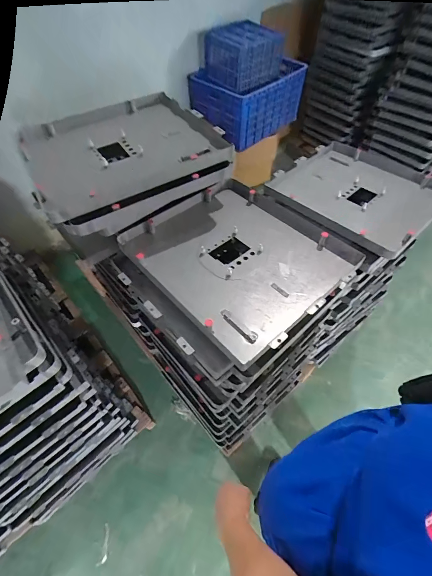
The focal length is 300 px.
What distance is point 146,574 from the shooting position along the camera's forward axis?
95.7 cm

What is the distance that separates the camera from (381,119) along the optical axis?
170.5 centimetres

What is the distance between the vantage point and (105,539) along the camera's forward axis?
1019mm

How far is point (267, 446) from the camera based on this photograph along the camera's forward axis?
118.2 cm

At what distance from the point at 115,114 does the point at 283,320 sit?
0.769 meters

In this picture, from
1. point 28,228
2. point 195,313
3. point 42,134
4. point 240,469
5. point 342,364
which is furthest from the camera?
point 28,228

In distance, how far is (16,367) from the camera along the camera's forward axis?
50.8 cm

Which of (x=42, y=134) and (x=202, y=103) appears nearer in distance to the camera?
(x=42, y=134)

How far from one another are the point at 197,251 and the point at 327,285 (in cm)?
29.3

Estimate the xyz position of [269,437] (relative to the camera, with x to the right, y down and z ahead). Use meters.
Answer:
(0.210, 0.591, 1.190)

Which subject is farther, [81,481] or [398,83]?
[398,83]

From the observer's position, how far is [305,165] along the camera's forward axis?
100.5 cm

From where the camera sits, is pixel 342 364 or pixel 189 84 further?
pixel 189 84

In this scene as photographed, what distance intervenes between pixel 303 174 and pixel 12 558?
5.209 ft

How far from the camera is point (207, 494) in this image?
1.080m

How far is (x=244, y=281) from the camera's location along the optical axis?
2.104ft

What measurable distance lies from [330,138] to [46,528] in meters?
2.369

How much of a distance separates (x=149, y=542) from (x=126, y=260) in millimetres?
961

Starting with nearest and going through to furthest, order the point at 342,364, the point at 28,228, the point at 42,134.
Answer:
the point at 42,134 → the point at 342,364 → the point at 28,228

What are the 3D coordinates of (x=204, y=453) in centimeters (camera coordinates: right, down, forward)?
(-4.4, 64.2, 116.6)

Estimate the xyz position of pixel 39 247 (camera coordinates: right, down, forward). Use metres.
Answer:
(-0.919, -0.212, 1.570)

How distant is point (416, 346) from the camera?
57.28 inches

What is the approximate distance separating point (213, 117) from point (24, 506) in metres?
1.863
